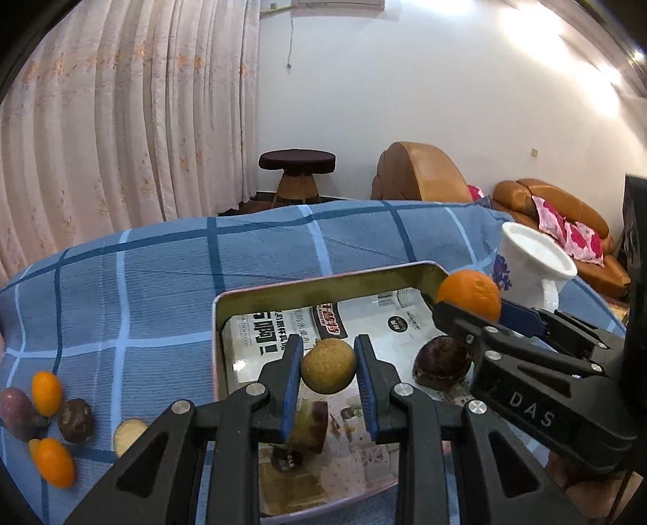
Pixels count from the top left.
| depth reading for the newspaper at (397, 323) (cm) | 22 |
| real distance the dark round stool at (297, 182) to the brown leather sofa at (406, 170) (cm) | 97 |
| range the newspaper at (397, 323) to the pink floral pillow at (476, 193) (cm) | 178 |
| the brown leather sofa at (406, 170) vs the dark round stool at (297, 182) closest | brown leather sofa |
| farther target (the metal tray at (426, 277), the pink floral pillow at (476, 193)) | pink floral pillow |
